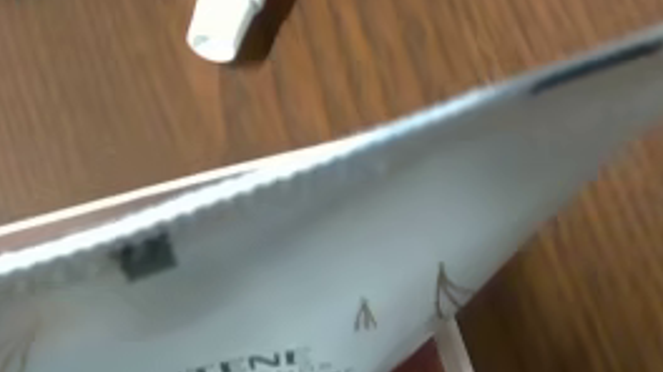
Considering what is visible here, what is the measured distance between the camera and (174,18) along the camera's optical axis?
274 millimetres

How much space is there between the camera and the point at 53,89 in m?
0.262

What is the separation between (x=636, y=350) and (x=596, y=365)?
0.014 meters

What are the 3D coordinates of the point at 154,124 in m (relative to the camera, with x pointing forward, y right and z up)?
(0.262, -0.057, 0.019)

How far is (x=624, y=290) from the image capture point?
264 mm

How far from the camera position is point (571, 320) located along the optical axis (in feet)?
0.850

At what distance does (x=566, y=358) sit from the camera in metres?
0.255

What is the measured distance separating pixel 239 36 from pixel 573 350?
0.467 ft

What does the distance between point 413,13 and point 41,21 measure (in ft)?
0.406

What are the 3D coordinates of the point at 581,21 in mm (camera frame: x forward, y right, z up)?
(291, 84, 55)

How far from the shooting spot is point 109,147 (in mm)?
258

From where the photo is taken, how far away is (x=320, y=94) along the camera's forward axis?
27.2cm

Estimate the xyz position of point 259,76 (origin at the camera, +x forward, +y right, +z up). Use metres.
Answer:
(0.271, -0.024, 0.035)

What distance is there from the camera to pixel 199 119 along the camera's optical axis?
0.868 ft

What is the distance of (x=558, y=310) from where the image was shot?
26.0 cm

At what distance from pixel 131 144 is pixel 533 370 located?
0.145 meters
